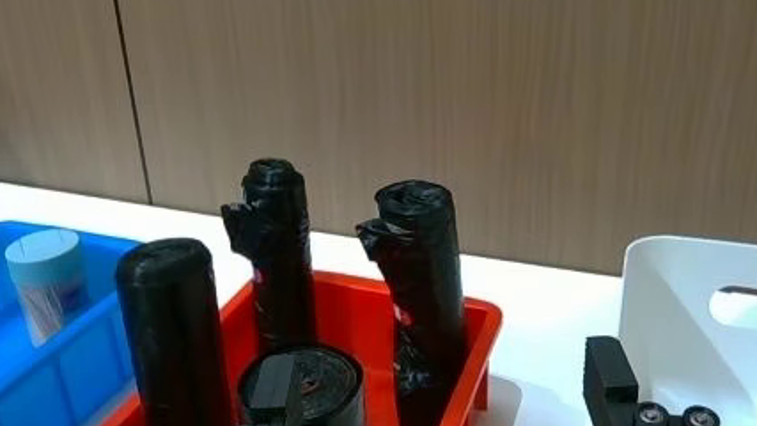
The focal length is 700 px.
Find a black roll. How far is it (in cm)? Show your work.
Location: (167, 288)
Edges: (138, 389), (226, 376)
Size in the image = √((226 - 138)² + (389 - 376)²) = 89 px
True size ≈ 4.2 cm
Distance from the camera = focal length · true size / size in the image = 700 · 4.2 / 89 = 33.0 cm
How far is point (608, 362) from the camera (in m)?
0.148
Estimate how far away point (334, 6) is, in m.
0.610
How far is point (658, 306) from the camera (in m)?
0.450
